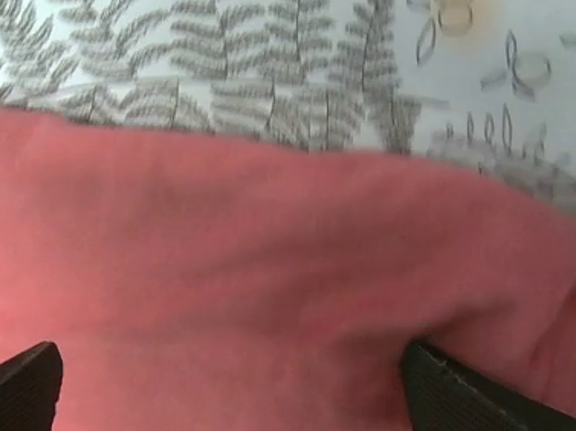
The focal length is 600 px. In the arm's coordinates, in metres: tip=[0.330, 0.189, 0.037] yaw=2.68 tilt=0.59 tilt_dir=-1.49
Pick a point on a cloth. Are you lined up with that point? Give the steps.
Cloth: at (229, 291)
Going straight down, the gripper lands at: (250, 329)
Offset right in the image ≈ -0.006 m
Offset up in the image ≈ 0.010 m
Image right, in the arm's axes = (cos(yaw), sin(yaw)) = (cos(2.68), sin(2.68)) = (-0.895, 0.445)
Image up, in the arm's axes = (-sin(yaw), cos(yaw)) = (-0.445, -0.895)
Move = offset right × image right + offset up × image up = -0.006 × (-0.895, 0.445) + 0.010 × (-0.445, -0.895) = (0.001, -0.012) m
Goal = tip + move = (0.330, 0.189) + (0.001, -0.012) = (0.331, 0.177) m
Distance to move = √(0.001² + (-0.012)²) = 0.012 m
Lined up (within 0.02 m)? 0.012 < 0.02, so yes
